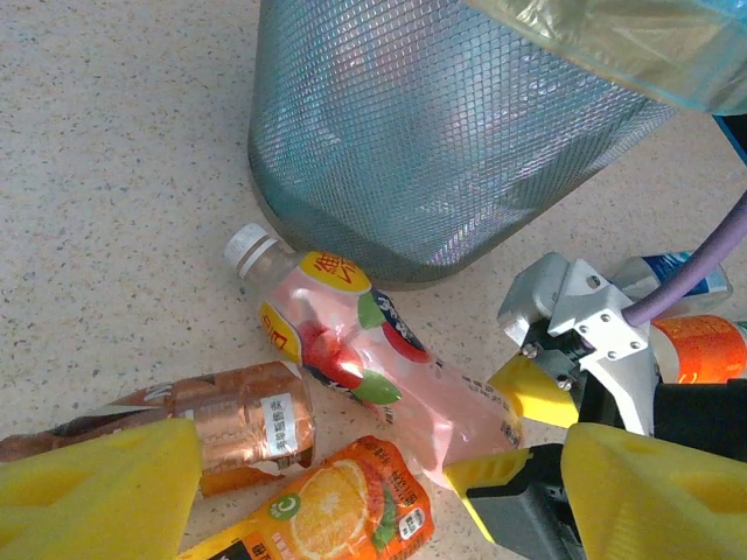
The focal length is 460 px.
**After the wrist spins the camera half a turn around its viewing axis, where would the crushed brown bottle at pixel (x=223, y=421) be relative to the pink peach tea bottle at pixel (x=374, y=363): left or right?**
right

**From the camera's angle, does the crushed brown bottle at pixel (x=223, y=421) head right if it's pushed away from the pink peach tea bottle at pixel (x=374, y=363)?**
no

